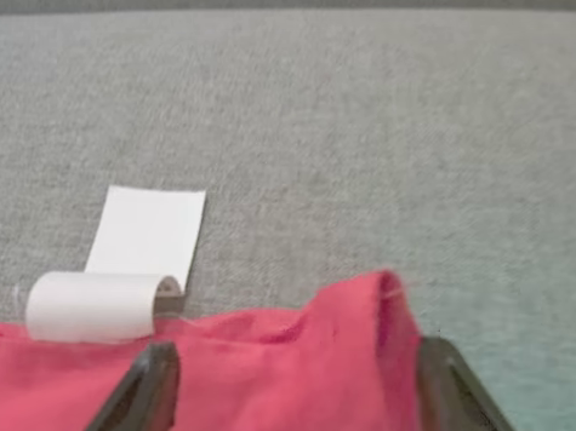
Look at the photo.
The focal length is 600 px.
1. What is the distance between the camera and the point at (386,380), in millimeters?
115mm
2. Is the point at (361,52) more remote from the camera than the white label located at (115,289)?
yes
3. Is distance camera to the point at (363,34) smaller than 100mm?
no
4. how much further back is the point at (466,130) compared to the point at (67,294)
Give it in millimeters.
43mm
5. In this picture, how far from the camera is the point at (529,273), in millimeters?
133mm
6. Estimate the distance that separates the white label located at (115,289) and the point at (238,413). Give it in millimeters.
38mm
